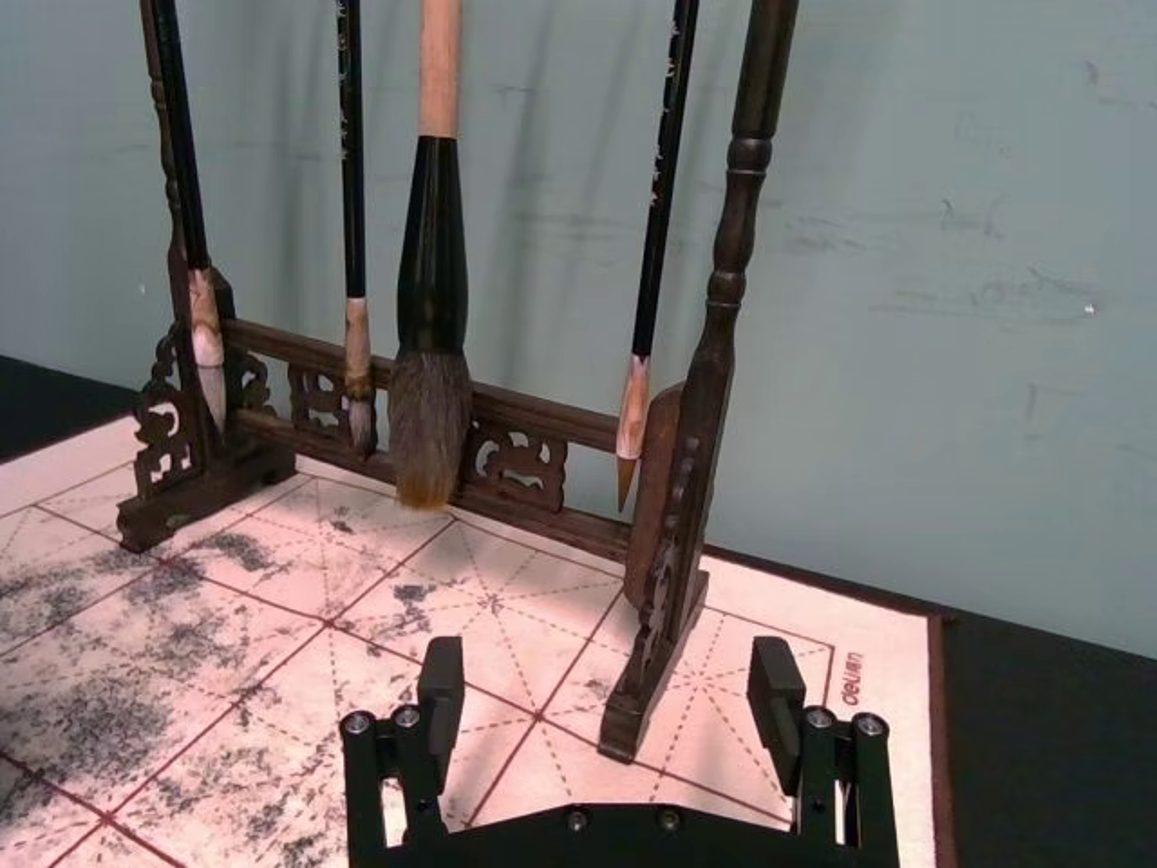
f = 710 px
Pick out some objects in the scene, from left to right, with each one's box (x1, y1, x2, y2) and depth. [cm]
white calligraphy practice mat: [0, 420, 949, 868], 26.3 cm
dark wooden brush stand: [118, 0, 797, 763], 29.4 cm
large calligraphy brush: [152, 0, 226, 434], 31.9 cm
large calligraphy brush: [336, 0, 376, 456], 29.7 cm
large calligraphy brush: [389, 0, 472, 510], 26.2 cm
large calligraphy brush: [616, 0, 700, 510], 24.8 cm

